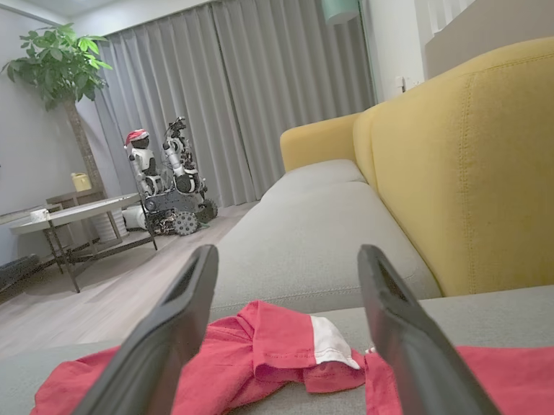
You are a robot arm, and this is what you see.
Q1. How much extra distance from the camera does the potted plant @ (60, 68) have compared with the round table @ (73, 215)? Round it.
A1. Roughly 1.0m.

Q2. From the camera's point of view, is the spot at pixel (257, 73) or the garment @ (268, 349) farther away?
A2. The spot at pixel (257, 73).

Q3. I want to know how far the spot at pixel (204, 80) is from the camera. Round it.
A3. Roughly 3.8m.

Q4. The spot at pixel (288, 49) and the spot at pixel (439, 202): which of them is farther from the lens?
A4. The spot at pixel (288, 49).

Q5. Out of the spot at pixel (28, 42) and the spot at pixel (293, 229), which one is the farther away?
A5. The spot at pixel (28, 42).

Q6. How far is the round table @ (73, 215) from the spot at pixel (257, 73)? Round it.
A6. Roughly 2.3m.

